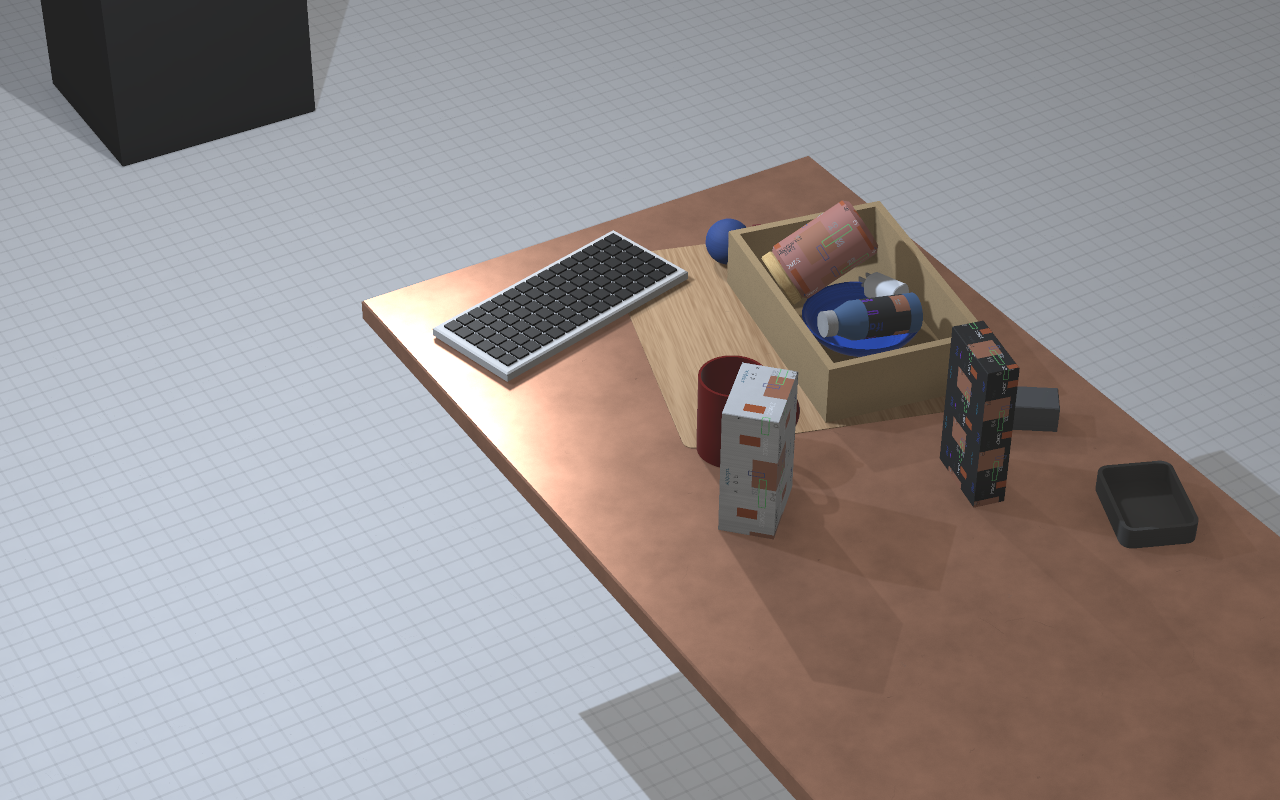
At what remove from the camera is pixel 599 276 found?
319.5 cm

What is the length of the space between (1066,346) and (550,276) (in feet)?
4.610

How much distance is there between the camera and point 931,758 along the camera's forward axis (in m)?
2.563

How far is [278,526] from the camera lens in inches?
155.50

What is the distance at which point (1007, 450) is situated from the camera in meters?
2.835

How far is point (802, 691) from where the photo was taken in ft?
8.651

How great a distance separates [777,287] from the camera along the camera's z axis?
10.079 feet

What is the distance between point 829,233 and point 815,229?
0.019 m

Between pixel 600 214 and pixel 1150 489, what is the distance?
190.7 cm

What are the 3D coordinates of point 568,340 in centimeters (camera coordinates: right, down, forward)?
(-8.4, -7.0, 309.3)

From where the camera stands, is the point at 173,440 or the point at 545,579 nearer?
the point at 545,579

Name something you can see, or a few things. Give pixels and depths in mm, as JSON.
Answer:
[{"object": "box", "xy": [757, 450], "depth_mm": 2758}]

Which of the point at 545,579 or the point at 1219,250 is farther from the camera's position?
the point at 1219,250

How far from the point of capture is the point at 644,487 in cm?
289.5

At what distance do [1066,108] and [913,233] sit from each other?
1.767 ft

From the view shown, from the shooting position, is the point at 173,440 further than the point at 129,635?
Yes

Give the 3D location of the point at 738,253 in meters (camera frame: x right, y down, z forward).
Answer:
(0.118, -0.176, 3.150)

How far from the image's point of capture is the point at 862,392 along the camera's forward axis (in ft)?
9.781
